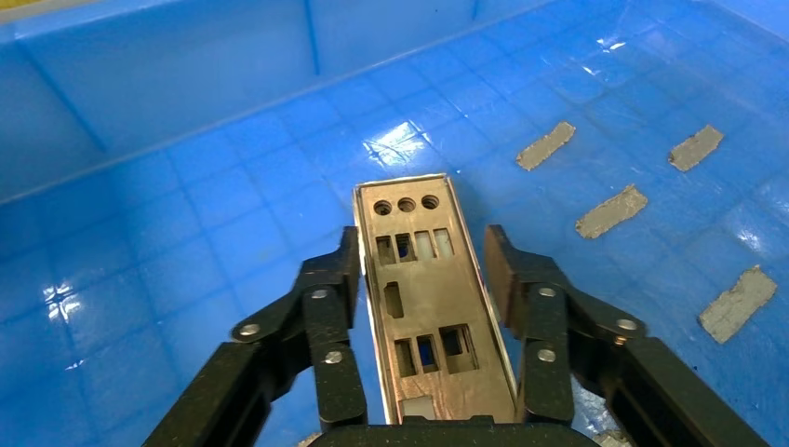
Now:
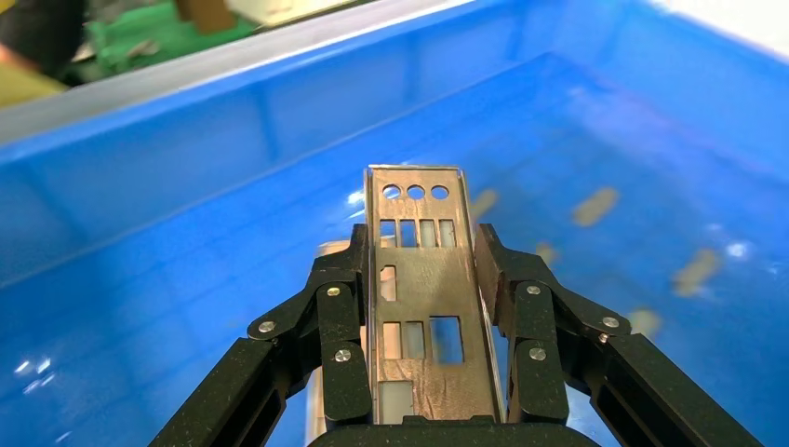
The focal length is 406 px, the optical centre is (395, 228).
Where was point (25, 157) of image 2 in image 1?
[26, 41]
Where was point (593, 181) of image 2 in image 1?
[690, 119]
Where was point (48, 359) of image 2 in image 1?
[65, 281]
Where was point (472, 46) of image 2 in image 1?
out of view
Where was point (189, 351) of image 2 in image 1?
[215, 283]
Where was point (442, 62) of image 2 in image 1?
out of view
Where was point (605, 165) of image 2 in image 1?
[706, 101]
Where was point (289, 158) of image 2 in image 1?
[332, 76]
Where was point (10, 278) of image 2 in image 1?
[24, 191]
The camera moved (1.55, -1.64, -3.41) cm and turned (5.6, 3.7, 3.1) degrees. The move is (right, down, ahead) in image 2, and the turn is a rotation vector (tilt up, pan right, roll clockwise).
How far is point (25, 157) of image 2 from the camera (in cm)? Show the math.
Match in image 1: (26, 41)
Lens distortion: small
Corrected for the turn = (26, 41) rotated by (-5.6, -3.7, -3.1) degrees = (-18, 98)
Parallax in y = 98 − 157 = -59 px
Pixels from centre = 98 − 228 = -130 px
Depth = (focal length × move down − pixels from centre × move ahead) ÷ parallax = (406 × (-1.64) − (-130) × (-3.41)) ÷ (-59) = (-665.84 − 443.3) ÷ (-59) = -1109.14 ÷ (-59) = 18.8 cm
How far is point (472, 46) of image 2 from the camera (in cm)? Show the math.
Match in image 1: out of view, so can't triangulate
Depth ≈ 32.6 cm
